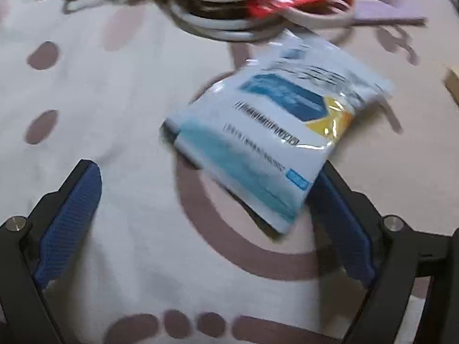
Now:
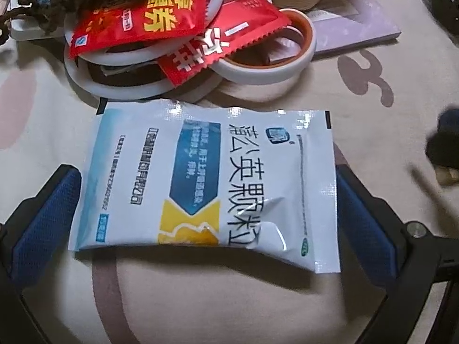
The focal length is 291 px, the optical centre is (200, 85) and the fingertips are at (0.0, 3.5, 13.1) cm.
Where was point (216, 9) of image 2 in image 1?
out of view
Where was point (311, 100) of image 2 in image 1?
[354, 48]
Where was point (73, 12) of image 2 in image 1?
out of view
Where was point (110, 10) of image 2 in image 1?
out of view
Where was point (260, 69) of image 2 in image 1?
[318, 16]
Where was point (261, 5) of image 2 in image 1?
out of view
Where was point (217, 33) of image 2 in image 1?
out of view
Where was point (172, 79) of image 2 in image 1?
[256, 15]
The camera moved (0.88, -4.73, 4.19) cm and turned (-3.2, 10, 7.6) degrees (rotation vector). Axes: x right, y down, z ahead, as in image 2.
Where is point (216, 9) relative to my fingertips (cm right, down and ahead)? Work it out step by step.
In image 1: out of view, so can't triangulate
Depth: about 12.1 cm
Right of the camera = (x - centre x) * depth / focal length = (216 - 200) * 12.1 / 291 = 0.7 cm
Down from the camera = (y - centre y) * depth / focal length = (9 - 85) * 12.1 / 291 = -3.2 cm
Offset = (right, down, depth) - fingertips = (0.7, -3.2, 12.1) - (0.0, 3.5, 13.1) = (0.7, -6.7, -1.0) cm
Between the fingers? no
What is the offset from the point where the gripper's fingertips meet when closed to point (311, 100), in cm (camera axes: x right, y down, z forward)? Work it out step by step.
In image 1: (354, 48)
Lens distortion: too large to triangulate
Depth: about 12.4 cm
Right of the camera: about 5.0 cm
Down from the camera: about 0.7 cm
Offset = (right, down, depth) - fingertips = (5.0, 0.7, 12.4) - (0.0, 3.5, 13.1) = (5.0, -2.8, -0.7) cm
Between the fingers? no
